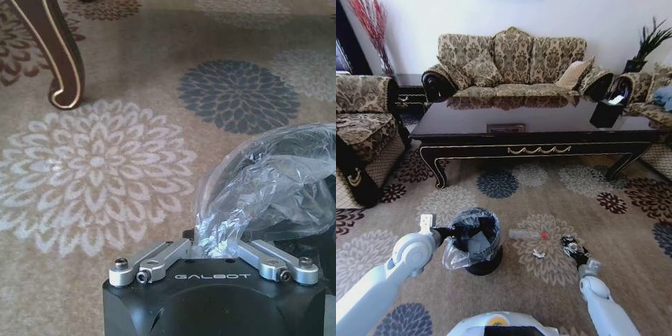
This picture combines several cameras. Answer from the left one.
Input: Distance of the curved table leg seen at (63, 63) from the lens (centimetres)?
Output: The curved table leg seen at (63, 63) appears at a camera distance of 65.7 cm.
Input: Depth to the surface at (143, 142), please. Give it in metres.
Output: The surface at (143, 142) has a depth from the camera of 0.691 m.
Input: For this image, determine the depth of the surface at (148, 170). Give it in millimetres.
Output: The surface at (148, 170) appears at a camera distance of 636 mm.
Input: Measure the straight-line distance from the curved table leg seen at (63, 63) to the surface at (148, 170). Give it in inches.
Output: The curved table leg seen at (63, 63) and the surface at (148, 170) sit about 12.5 in from each other.
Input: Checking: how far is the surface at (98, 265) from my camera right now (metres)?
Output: In camera coordinates, the surface at (98, 265) has a depth of 0.498 m.
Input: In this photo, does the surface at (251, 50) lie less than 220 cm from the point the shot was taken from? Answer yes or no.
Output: Yes.
